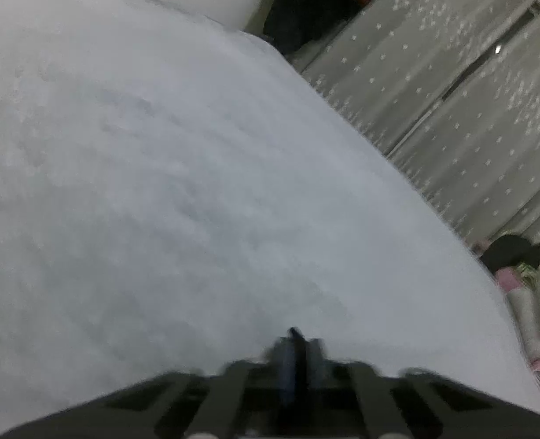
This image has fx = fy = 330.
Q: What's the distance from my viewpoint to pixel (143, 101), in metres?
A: It's roughly 0.245 metres from the lens.
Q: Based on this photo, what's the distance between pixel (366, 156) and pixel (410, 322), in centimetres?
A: That's roughly 62.9 centimetres.
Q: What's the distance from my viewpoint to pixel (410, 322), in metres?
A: Roughly 0.269 metres from the viewpoint.
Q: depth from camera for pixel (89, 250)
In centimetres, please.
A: 11.9 centimetres.
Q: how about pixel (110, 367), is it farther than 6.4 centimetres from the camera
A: yes
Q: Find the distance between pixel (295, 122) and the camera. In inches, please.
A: The camera is 21.0 inches from pixel (295, 122).
